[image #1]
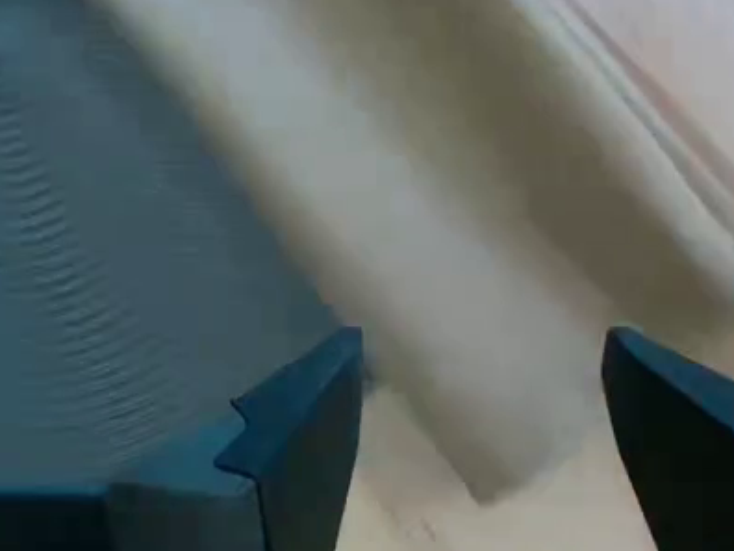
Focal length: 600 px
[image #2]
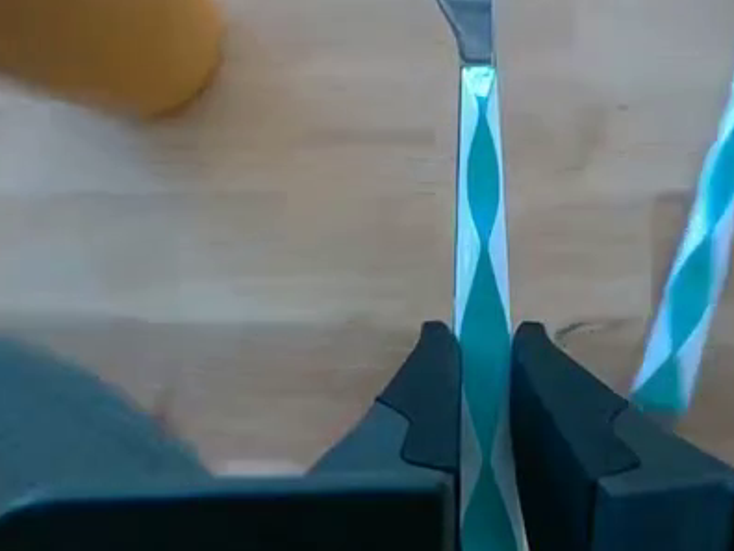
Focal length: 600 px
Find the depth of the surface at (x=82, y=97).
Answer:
approx. 188 millimetres
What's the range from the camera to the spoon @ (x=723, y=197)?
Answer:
approx. 171 millimetres
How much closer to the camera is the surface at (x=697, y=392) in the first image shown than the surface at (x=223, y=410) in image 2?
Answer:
132 millimetres
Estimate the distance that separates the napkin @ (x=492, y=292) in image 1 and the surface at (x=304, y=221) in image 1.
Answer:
approx. 65 millimetres
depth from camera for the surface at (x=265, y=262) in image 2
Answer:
approx. 207 millimetres
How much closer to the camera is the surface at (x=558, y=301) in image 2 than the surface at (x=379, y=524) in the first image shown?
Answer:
27 millimetres
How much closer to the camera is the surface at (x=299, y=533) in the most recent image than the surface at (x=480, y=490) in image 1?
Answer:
161 millimetres
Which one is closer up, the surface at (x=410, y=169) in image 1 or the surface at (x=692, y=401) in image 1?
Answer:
the surface at (x=692, y=401) in image 1
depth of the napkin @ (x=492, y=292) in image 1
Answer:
approx. 187 millimetres
